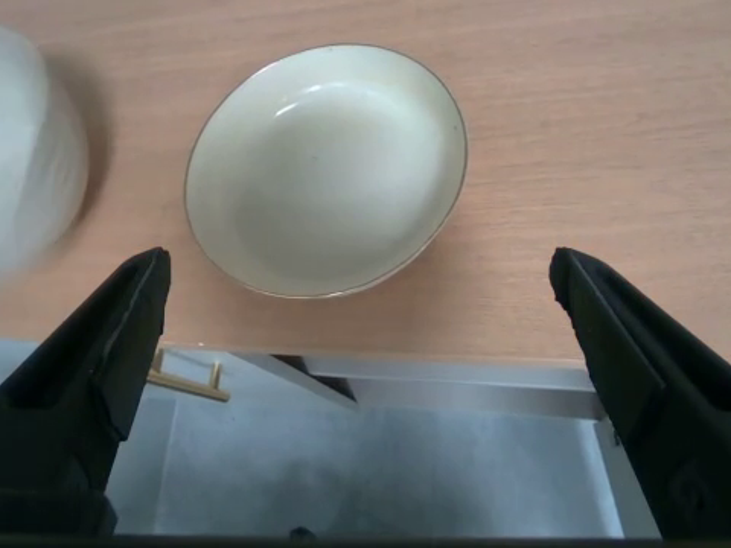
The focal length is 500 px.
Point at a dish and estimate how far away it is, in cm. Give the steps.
Location: (328, 168)
Edge pixels: (186, 171), (465, 171)
Span in pixels = 465 - 186 = 279 px
Actual span ≈ 14.2 cm
Distance from the camera = focal length · actual span / span in pixels = 500 · 14.2 / 279 = 25.4 cm
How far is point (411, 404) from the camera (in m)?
0.833
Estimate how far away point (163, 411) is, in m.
1.034
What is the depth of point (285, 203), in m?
0.262
